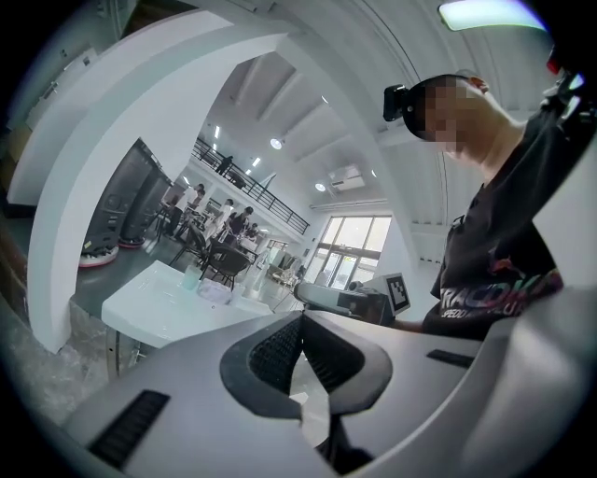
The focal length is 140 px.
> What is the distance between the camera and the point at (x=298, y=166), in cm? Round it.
Around 685 centimeters.
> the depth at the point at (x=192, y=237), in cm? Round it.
Around 165 centimeters.
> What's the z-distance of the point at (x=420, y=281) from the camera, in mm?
Around 2939 millimeters.
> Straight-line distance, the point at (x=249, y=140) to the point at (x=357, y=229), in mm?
Around 6524 millimeters.
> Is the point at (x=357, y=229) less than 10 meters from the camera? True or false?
True.
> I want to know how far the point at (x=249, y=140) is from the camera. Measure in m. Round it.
Around 5.77 meters.
